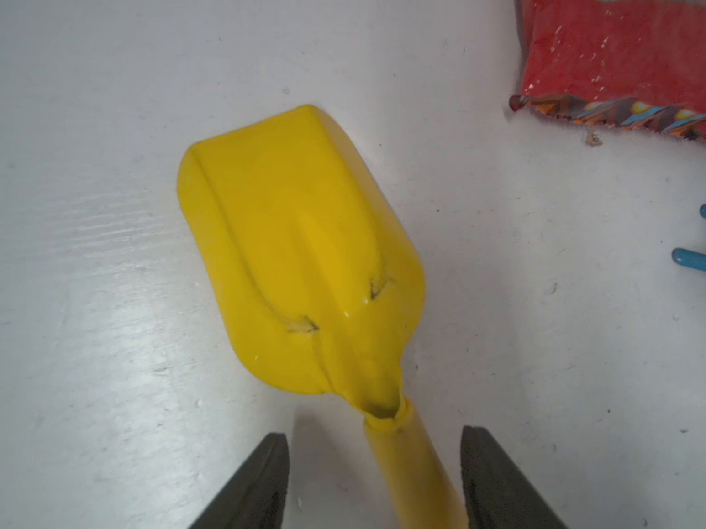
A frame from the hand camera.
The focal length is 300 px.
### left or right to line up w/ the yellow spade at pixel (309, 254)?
My answer: left.

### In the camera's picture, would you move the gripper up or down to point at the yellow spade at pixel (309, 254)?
Up.

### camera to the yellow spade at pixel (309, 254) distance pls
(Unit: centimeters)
Maybe 8.7 centimetres.

